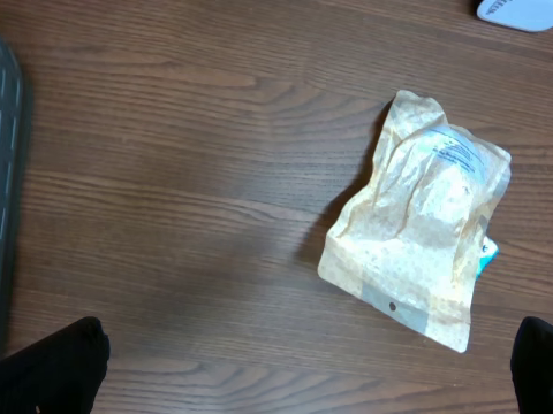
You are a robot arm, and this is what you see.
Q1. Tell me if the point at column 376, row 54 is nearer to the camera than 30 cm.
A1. no

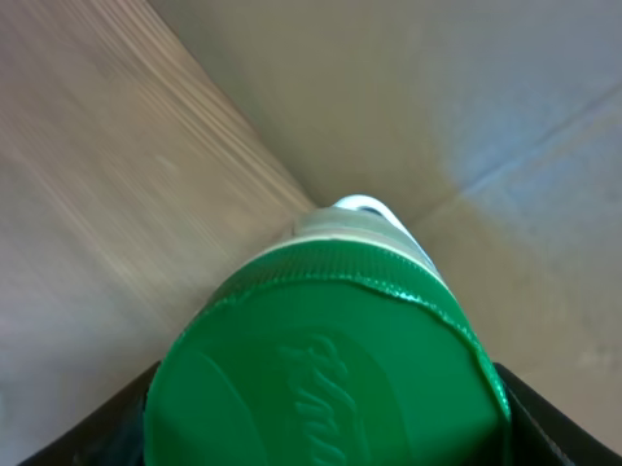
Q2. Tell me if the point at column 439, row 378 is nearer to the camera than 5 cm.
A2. no

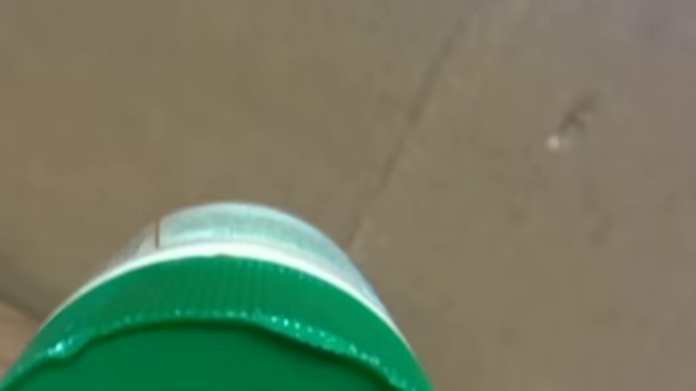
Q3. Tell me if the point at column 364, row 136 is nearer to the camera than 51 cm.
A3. yes

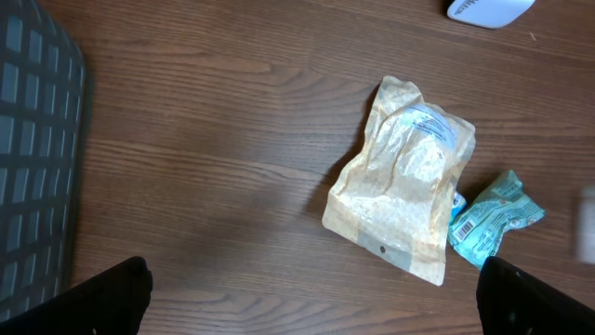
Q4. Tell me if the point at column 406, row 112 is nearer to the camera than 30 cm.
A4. no

